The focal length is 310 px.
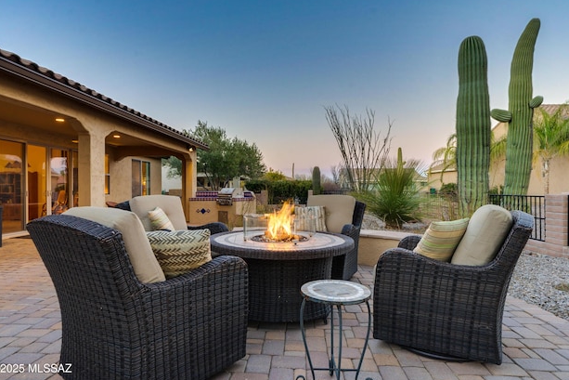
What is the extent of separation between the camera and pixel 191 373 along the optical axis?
1563mm

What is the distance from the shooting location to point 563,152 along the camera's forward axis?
40.9 ft

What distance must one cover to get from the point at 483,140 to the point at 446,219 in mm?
1603

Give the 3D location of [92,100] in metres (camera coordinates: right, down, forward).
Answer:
(-2.75, -1.28, 4.44)

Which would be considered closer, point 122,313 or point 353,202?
point 122,313

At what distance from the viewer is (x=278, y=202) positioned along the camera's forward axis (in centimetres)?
1268

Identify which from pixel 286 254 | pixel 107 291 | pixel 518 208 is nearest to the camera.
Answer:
pixel 107 291

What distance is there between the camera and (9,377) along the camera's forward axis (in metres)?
1.73

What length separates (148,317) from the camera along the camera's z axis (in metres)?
1.39

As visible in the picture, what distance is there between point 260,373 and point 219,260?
27.0 inches

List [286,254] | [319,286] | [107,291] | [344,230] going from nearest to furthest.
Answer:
[107,291] < [319,286] < [286,254] < [344,230]

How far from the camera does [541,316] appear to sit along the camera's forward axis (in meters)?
2.56

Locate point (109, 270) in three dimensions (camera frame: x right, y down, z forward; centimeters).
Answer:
(-70, 33, 125)

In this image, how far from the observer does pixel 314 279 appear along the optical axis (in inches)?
94.3

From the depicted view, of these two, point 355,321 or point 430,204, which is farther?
point 430,204

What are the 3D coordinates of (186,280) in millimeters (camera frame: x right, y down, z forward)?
(-490, 449, 1548)

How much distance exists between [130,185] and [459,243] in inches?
410

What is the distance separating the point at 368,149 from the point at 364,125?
620 millimetres

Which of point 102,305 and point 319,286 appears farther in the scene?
point 319,286

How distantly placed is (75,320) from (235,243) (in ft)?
3.79

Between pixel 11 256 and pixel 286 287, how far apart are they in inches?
180

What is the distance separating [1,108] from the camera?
16.4ft

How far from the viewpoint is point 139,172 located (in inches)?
434
